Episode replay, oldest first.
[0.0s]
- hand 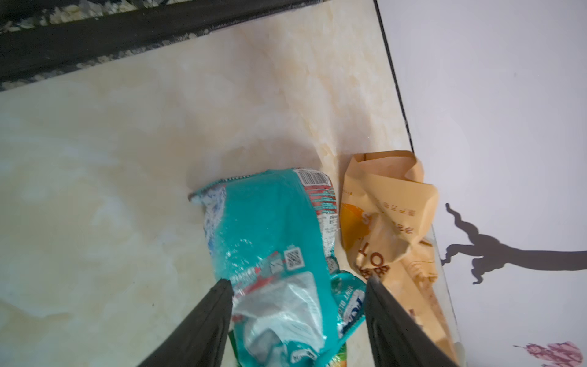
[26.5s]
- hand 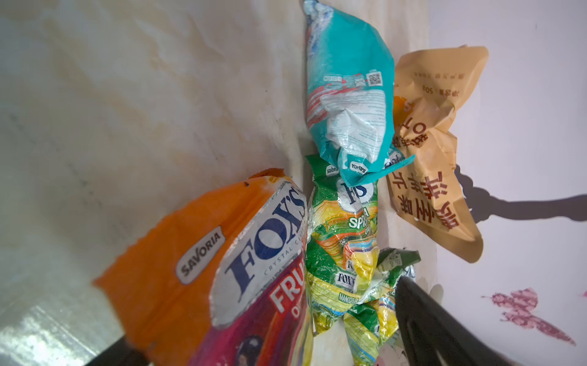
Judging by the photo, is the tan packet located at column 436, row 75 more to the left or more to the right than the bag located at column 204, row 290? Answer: right
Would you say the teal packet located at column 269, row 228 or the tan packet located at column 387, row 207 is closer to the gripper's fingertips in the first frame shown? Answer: the teal packet
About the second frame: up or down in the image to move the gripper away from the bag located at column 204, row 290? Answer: down
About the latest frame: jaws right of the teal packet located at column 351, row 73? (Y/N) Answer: N
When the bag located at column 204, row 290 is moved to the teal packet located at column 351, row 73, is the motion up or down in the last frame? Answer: up
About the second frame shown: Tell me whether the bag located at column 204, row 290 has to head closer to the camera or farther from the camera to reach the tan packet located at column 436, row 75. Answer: farther
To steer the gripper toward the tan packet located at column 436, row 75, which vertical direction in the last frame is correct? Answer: up
